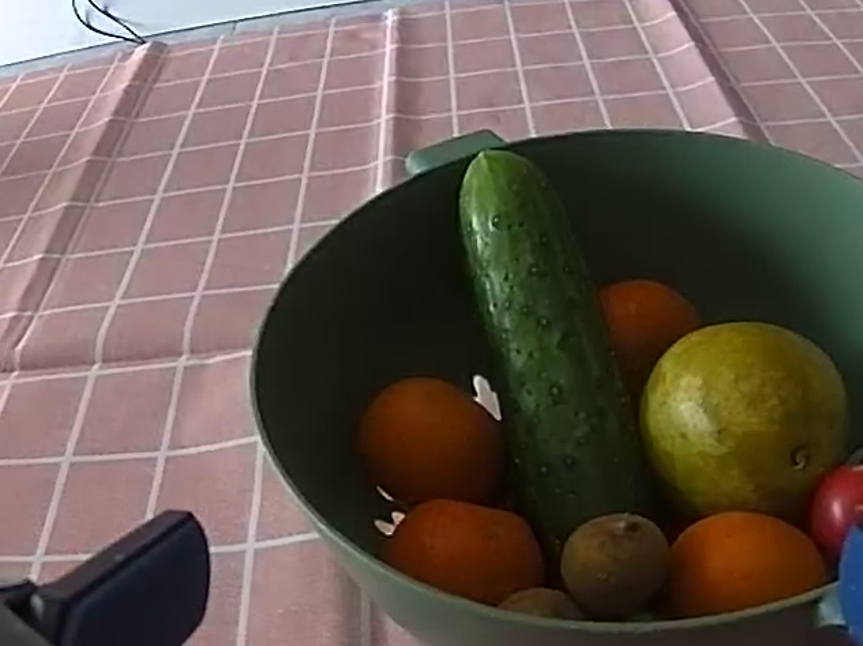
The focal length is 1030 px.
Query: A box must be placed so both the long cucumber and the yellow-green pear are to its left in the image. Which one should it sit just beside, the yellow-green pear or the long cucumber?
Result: The yellow-green pear.
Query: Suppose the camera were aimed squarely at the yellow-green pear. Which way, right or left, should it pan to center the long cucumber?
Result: Left.
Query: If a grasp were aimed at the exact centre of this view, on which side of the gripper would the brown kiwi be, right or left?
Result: Right.
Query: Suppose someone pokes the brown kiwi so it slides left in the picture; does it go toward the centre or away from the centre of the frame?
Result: Toward the centre.
